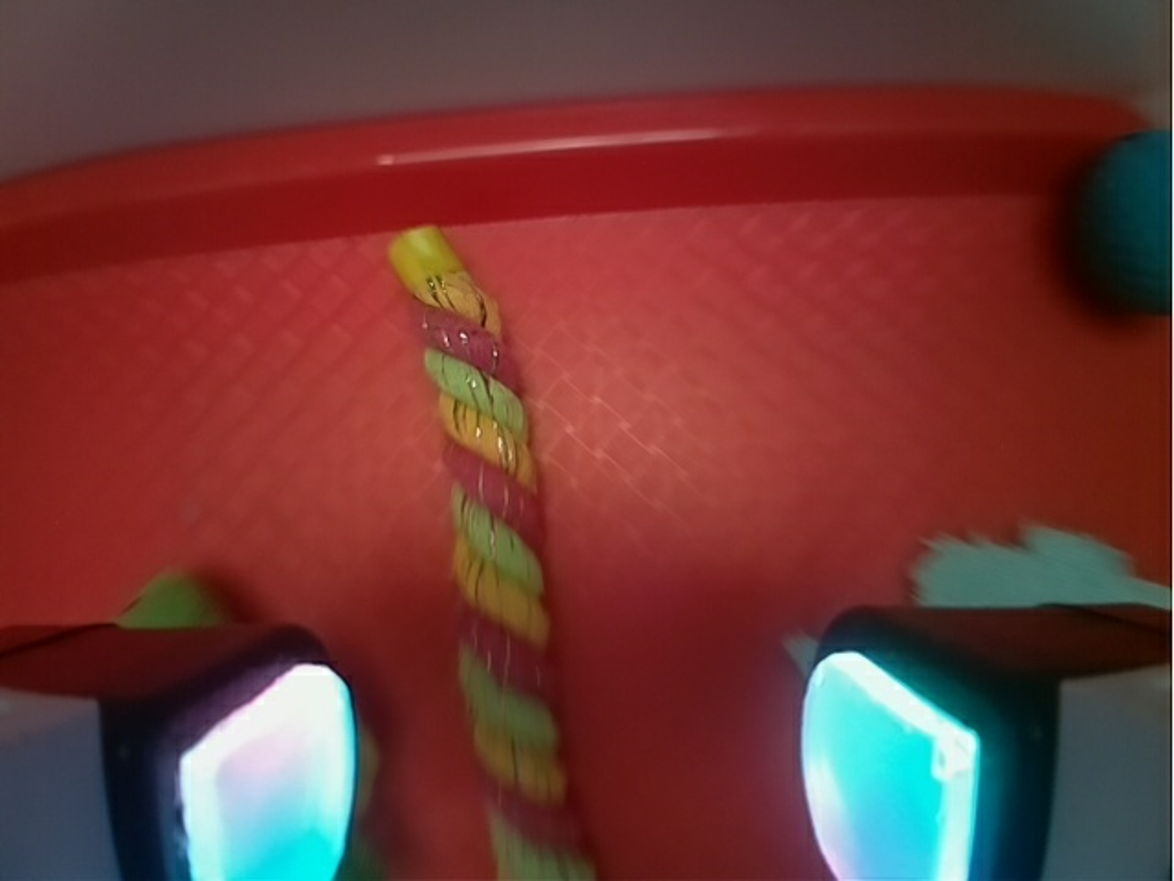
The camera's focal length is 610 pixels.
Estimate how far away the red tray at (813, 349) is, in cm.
13.2
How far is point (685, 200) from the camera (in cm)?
13.6
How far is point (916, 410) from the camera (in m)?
0.135
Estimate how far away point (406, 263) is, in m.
0.132
